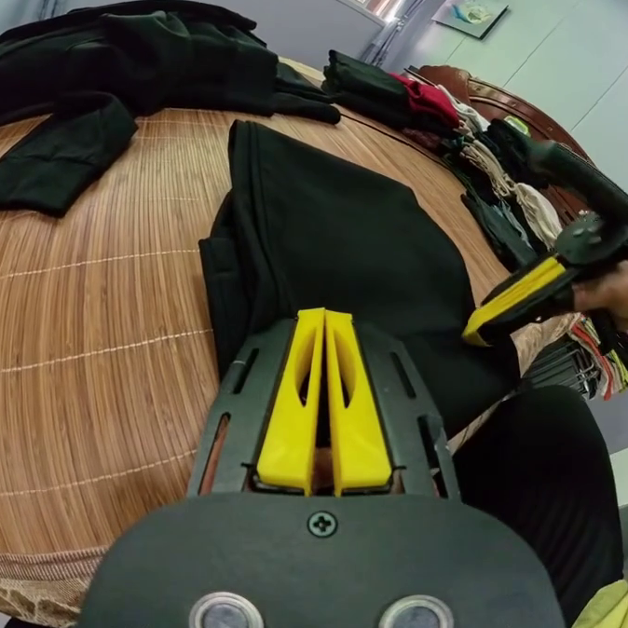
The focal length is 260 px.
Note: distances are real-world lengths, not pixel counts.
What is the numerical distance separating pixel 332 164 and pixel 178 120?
247 mm

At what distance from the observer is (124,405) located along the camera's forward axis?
11.6 cm

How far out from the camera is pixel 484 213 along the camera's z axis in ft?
2.107

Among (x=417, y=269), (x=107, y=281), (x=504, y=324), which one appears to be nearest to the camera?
(x=107, y=281)

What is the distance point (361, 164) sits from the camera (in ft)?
1.505

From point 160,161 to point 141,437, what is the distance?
266mm

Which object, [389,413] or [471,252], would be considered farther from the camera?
[471,252]

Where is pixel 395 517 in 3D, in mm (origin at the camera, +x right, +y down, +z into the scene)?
(17, 44, 45)

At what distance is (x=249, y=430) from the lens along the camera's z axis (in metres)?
0.070

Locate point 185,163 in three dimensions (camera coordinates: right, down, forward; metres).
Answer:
(-0.141, -0.164, 0.243)

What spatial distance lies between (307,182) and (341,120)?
556 mm

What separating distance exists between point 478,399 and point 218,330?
22.1cm

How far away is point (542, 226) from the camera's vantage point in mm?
680

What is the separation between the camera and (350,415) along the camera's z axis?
7.6 cm

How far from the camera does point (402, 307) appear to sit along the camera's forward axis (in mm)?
217

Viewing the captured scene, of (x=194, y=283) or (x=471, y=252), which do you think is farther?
(x=471, y=252)

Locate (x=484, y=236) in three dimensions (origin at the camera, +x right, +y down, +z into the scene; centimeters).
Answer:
(46.9, -21.7, 61.9)

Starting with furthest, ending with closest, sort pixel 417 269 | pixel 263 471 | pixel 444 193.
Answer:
pixel 444 193, pixel 417 269, pixel 263 471

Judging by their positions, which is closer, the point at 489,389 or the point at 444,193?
the point at 489,389

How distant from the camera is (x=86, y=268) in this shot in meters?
0.143

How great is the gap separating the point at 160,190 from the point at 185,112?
224 millimetres

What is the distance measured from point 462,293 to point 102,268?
0.334 meters

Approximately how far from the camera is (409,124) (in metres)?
0.882
